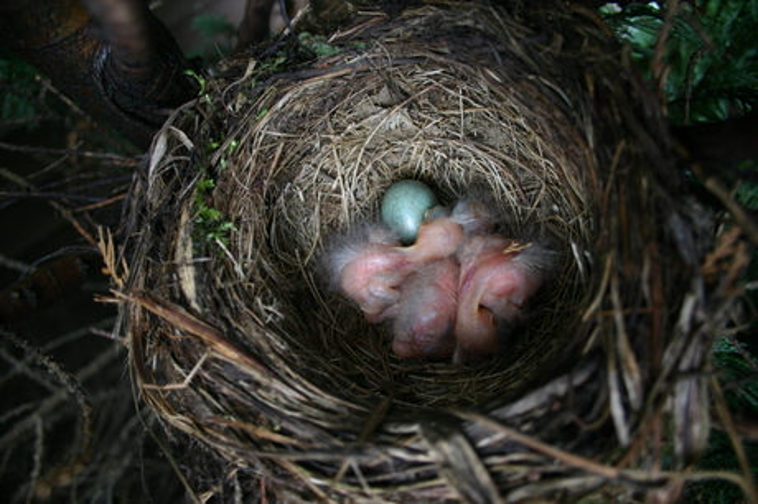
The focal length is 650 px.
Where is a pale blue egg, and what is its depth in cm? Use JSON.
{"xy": [407, 208], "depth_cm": 27.4}
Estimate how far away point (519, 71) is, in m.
0.218
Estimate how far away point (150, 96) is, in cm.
24.5
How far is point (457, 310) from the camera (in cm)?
25.7
